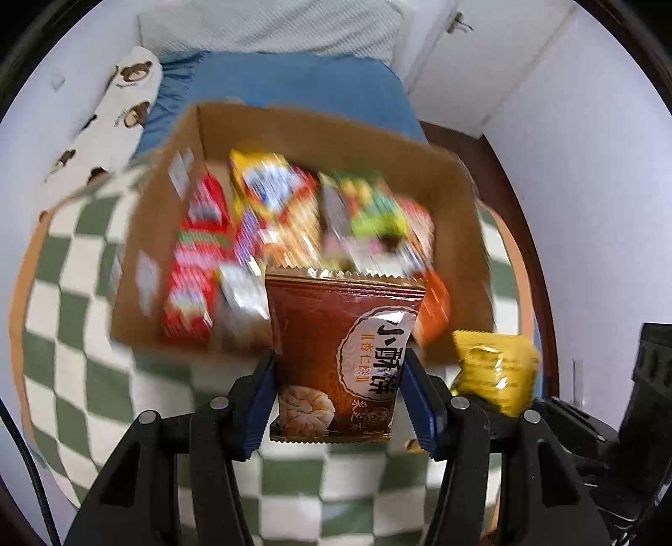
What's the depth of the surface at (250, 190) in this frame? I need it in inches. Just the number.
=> 10.6
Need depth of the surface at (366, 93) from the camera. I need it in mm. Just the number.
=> 964
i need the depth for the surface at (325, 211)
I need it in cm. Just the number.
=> 29.4
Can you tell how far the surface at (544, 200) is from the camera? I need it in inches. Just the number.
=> 55.1
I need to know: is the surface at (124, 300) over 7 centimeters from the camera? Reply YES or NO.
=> YES
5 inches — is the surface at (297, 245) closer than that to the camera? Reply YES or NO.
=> NO
